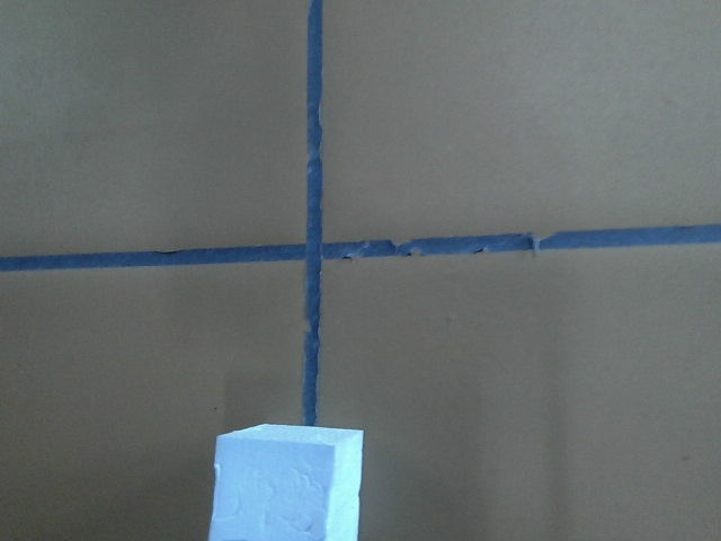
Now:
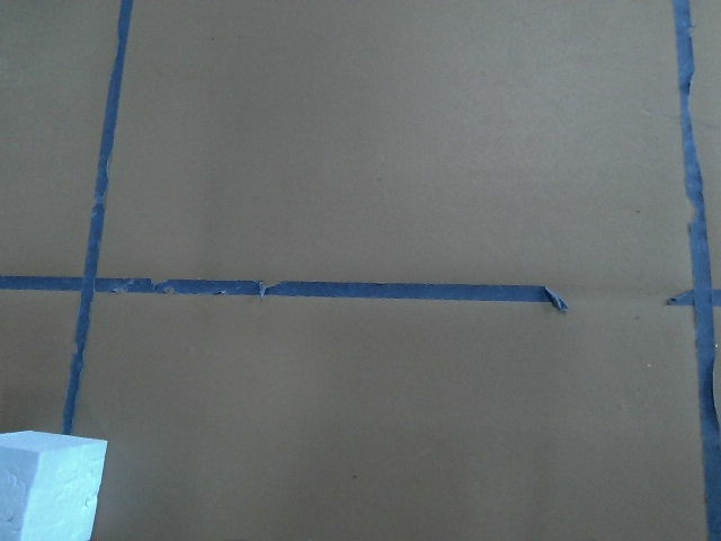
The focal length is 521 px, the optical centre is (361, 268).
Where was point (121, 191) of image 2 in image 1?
[339, 141]
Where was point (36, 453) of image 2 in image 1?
[331, 447]
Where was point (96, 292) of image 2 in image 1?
[324, 260]
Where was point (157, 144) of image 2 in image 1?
[376, 85]
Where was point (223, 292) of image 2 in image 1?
[484, 249]
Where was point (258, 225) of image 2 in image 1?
[518, 168]
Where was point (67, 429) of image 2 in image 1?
[310, 420]
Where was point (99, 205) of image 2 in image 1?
[315, 160]
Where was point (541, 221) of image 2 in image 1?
out of view
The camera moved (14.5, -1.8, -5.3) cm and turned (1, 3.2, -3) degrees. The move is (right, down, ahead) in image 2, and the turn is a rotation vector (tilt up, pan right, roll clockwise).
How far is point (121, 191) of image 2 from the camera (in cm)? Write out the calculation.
Same point in image 1: (339, 141)
Lens distortion: small
With the camera's turn undone = (339, 141) rotated by (-1, -3.2, 3) degrees = (316, 148)
Shift in x = 316 − 121 = 195 px
Pixels from centre = 316 − 361 = -45 px
Depth = (focal length × move right − pixels from centre × move ahead) ÷ shift = (521 × 14.5 − (-45) × (-5.3)) ÷ 195 = (7554.5 − 238.5) ÷ 195 = 7316 ÷ 195 = 37.5 cm
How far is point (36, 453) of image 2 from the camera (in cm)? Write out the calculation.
Same point in image 1: (331, 447)
Lens distortion: small
With the camera's turn undone = (331, 447) rotated by (-1, -3.2, 3) degrees = (292, 456)
Shift in x = 292 − 36 = 256 px
Pixels from centre = 292 − 361 = -69 px
Depth = (focal length × move right − pixels from centre × move ahead) ÷ shift = (521 × 14.5 − (-69) × (-5.3)) ÷ 256 = (7554.5 − 365.7) ÷ 256 = 7188.8 ÷ 256 = 28.1 cm
